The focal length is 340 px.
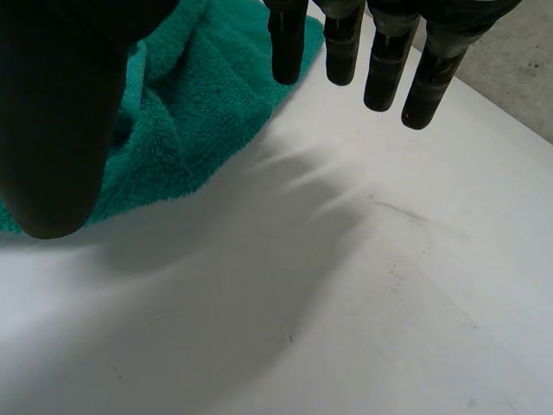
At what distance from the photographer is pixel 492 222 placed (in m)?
0.279

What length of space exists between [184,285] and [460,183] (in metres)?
0.267

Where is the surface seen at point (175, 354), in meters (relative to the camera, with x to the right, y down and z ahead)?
(-0.034, 0.052, 0.117)

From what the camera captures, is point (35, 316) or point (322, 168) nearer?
point (35, 316)

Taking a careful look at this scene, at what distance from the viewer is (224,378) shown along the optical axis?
11.8 cm

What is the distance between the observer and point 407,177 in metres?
0.271

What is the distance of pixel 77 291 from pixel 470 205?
28.7cm

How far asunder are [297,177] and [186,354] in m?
0.125

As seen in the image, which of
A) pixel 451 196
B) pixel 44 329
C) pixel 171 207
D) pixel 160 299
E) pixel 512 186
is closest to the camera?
pixel 44 329

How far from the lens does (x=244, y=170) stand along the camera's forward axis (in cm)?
19.7

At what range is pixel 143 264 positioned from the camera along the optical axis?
135 mm

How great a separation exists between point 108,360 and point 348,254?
0.406 ft

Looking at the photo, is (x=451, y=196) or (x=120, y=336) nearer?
(x=120, y=336)

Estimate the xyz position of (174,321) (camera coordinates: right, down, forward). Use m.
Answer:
(-0.036, 0.043, 0.125)

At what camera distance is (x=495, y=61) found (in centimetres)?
58.2

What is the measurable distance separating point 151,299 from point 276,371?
0.176 ft

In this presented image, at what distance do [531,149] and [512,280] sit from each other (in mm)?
354

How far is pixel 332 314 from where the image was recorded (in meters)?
0.155

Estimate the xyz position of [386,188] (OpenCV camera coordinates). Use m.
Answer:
(0.082, -0.011, 0.247)

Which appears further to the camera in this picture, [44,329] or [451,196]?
[451,196]

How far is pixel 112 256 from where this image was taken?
131 mm

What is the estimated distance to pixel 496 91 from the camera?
595 millimetres

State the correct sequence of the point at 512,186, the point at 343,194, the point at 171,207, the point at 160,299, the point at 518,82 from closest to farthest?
1. the point at 160,299
2. the point at 171,207
3. the point at 343,194
4. the point at 512,186
5. the point at 518,82
